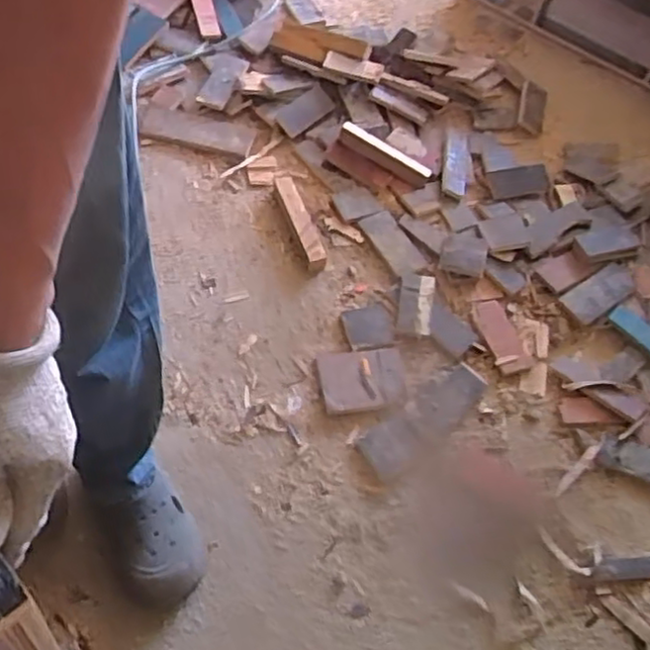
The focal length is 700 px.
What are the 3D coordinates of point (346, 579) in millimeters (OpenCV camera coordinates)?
(31, 375, 1041)

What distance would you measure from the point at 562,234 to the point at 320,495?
0.725m

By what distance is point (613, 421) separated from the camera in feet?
4.051

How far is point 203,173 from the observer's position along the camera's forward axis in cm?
148.4

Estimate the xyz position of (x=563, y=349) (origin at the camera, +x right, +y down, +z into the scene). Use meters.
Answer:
(0.446, 0.045, 1.325)

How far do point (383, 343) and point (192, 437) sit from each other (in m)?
0.374

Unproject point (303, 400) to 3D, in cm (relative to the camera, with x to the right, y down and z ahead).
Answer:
(-3.8, 12.8, 120.3)

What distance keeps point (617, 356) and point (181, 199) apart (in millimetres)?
898

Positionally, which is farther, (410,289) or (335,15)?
(335,15)

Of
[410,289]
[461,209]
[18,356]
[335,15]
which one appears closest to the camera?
[18,356]

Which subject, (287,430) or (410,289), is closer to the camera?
(287,430)

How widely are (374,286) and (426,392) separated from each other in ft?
0.835

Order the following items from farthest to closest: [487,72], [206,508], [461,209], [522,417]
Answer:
[487,72] → [461,209] → [522,417] → [206,508]

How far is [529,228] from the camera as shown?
1433 mm

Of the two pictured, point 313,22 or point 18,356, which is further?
point 313,22

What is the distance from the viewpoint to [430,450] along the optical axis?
1151 millimetres

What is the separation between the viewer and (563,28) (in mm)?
1870

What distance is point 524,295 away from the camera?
53.91 inches

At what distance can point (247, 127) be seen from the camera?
1.568 m

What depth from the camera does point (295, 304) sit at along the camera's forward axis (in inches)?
52.04

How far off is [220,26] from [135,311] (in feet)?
3.798

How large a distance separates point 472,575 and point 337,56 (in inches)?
45.76

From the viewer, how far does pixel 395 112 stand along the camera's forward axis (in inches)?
62.27
